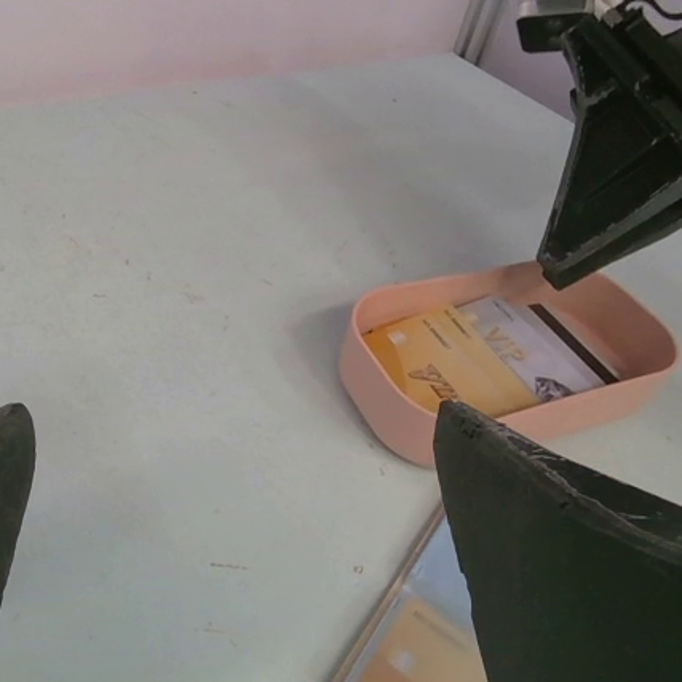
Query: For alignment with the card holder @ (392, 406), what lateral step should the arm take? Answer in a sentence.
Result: The left-right offset of the card holder @ (392, 406) with respect to the end effector is 7.5 centimetres right.
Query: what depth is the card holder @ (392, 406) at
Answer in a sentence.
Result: The image puts the card holder @ (392, 406) at a depth of 33.4 centimetres.
